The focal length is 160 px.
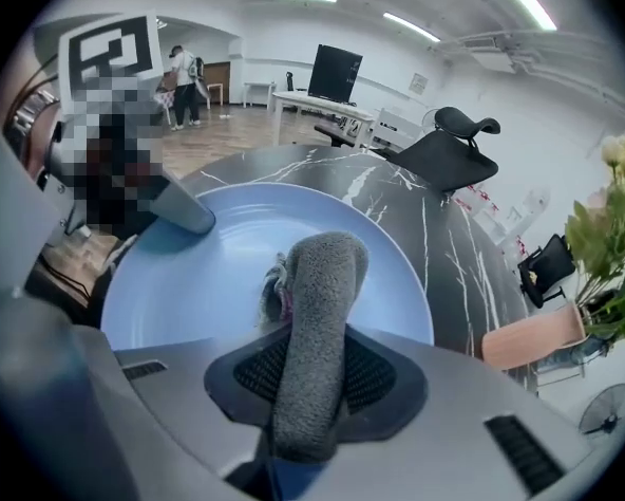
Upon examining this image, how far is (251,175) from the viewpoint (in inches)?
8.89

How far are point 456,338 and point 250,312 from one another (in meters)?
0.230

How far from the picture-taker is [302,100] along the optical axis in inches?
37.56

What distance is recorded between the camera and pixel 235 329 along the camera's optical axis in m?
0.111

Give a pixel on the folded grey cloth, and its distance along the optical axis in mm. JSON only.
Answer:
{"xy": [321, 294], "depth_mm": 92}

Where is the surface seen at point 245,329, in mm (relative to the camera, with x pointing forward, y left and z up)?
(113, 52, -61)

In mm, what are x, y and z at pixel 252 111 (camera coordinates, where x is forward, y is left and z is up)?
(3293, 1644, 3668)

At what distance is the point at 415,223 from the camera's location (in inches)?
9.58

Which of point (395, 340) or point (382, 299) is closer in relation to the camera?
point (395, 340)

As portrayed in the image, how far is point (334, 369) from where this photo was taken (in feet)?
0.242

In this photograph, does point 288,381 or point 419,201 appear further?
point 419,201

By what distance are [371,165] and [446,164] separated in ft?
1.404

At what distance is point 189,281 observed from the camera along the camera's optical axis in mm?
120

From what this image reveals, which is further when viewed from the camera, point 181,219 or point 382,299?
point 382,299

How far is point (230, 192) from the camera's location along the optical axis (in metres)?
0.150

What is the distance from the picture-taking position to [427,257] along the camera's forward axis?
0.201 m

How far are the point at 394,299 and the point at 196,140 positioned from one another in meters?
3.192
